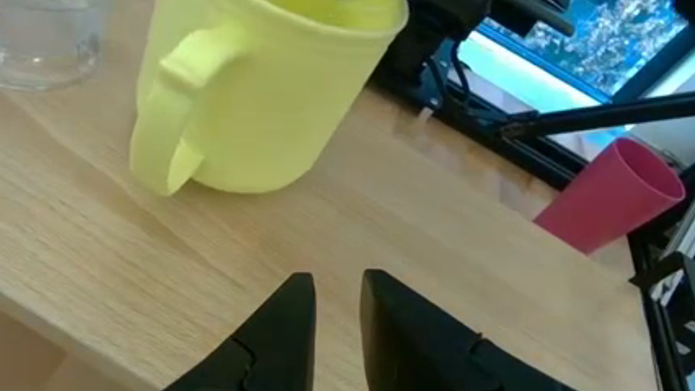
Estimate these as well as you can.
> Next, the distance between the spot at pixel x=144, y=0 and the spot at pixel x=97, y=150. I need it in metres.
0.120 metres
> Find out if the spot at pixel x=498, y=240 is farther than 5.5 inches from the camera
yes
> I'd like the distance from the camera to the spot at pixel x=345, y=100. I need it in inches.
7.6 inches
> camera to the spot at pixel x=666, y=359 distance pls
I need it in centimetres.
57.1 centimetres
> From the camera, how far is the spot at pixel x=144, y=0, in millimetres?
280 millimetres
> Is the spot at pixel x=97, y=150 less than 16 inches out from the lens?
yes
